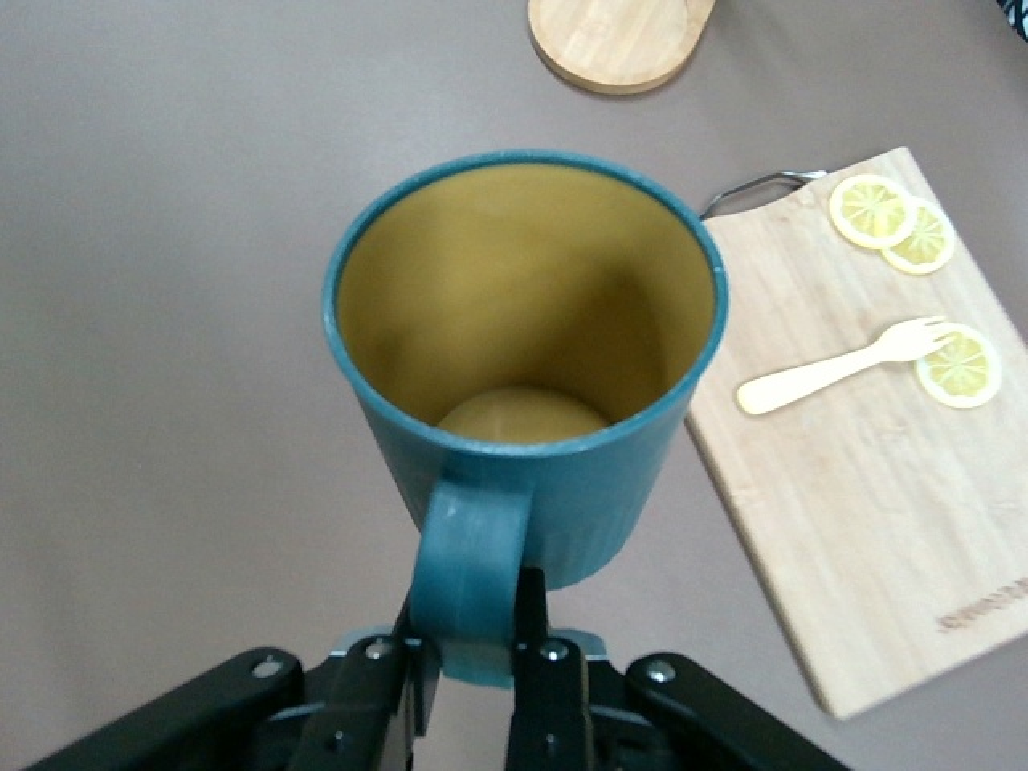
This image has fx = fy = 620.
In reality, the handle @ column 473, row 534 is 19 mm wide.
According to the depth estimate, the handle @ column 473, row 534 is 112 mm from the camera.
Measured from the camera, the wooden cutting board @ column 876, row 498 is 403 mm away.
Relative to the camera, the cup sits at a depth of 179 mm.
